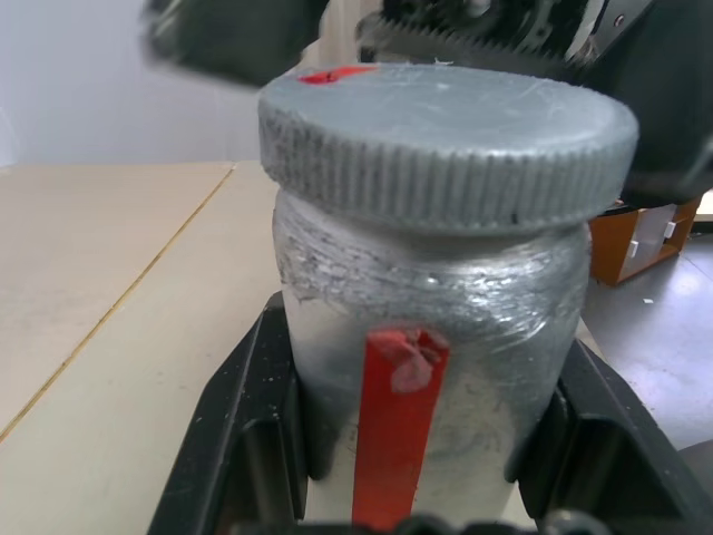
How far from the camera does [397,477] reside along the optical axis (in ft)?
0.21

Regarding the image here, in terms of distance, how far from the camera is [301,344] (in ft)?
0.20

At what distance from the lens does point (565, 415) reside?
0.200 ft

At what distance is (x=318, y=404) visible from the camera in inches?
2.49

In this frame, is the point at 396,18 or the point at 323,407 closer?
the point at 323,407

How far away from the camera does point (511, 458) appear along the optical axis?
6.6cm

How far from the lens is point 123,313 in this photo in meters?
0.36

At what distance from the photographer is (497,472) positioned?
6.6cm

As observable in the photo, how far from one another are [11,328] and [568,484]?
41.9 cm

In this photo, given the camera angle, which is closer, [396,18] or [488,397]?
[488,397]

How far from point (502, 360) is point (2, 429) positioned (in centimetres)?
32.3

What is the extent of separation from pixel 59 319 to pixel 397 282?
1.286 ft

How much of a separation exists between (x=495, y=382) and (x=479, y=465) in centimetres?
1.5

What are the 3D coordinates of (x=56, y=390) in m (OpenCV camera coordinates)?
(-0.199, 0.080, 0.287)

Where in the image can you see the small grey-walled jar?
[428,333]

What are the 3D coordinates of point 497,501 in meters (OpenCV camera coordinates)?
(0.023, 0.038, 0.071)

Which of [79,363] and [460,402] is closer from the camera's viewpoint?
[460,402]

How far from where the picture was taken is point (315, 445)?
0.07 m
